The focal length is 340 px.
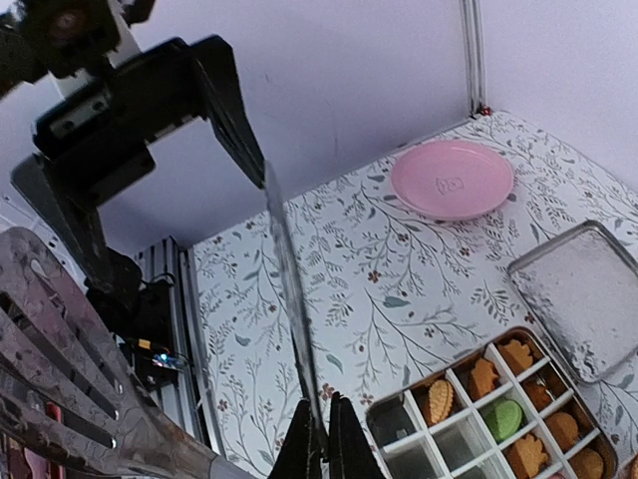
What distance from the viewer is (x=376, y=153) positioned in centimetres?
68.9

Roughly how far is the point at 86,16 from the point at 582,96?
0.651 metres

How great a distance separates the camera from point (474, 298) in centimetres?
37.5

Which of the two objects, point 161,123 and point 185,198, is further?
point 185,198

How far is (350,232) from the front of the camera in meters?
0.507

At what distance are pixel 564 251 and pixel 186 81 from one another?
458mm

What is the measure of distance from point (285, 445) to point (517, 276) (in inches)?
15.64

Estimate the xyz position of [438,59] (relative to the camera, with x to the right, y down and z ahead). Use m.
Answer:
(0.240, -0.362, 0.599)

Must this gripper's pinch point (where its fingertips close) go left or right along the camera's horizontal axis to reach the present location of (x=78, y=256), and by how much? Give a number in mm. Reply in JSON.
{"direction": "left", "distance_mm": 109}

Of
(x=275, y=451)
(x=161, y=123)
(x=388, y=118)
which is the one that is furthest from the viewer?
(x=388, y=118)

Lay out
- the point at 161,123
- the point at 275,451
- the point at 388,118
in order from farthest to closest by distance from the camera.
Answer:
the point at 388,118 > the point at 275,451 > the point at 161,123

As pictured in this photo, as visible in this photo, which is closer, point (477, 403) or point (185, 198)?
point (477, 403)

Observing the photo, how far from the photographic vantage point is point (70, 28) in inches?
3.49

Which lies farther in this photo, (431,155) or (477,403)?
(431,155)

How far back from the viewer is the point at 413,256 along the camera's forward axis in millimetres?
444

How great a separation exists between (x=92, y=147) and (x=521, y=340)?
38.8 cm

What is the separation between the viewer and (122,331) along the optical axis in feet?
1.280

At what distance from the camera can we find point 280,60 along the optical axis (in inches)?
19.88

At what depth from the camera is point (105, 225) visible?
564mm

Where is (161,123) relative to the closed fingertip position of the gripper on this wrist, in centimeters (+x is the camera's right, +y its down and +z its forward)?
(-9.5, -12.0, 8.5)

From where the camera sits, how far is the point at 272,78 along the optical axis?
52.0 centimetres

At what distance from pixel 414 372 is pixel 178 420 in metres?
0.291

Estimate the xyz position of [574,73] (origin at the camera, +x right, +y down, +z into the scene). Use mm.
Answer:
(429, -277, 415)

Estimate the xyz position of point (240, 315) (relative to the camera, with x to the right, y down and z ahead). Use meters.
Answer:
(-0.110, 0.108, 0.453)

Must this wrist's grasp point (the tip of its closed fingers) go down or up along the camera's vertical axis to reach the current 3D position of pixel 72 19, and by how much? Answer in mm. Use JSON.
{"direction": "up", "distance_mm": 135}

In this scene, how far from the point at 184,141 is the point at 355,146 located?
32.7 centimetres

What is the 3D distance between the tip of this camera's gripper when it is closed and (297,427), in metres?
0.020
